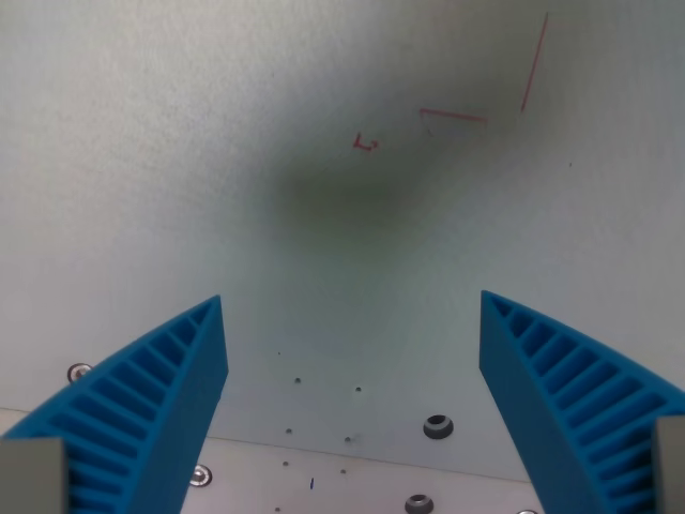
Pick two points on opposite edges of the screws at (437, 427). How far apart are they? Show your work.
Actual size ≈ 1.7 cm
Edge pixels: (423, 427), (453, 427)
Size in pixels = 453 - 423 = 30 px
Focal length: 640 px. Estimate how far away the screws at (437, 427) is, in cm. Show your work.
Depth = focal length * actual size / size in pixels = 640 * 1.7 / 30 = 36.3 cm
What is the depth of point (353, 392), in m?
0.363
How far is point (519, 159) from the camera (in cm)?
30.5
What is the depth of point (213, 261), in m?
0.327
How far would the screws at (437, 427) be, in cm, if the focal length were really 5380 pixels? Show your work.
Depth = focal length * actual size / size in pixels = 5380 * 1.7 / 30 = 304.9 cm
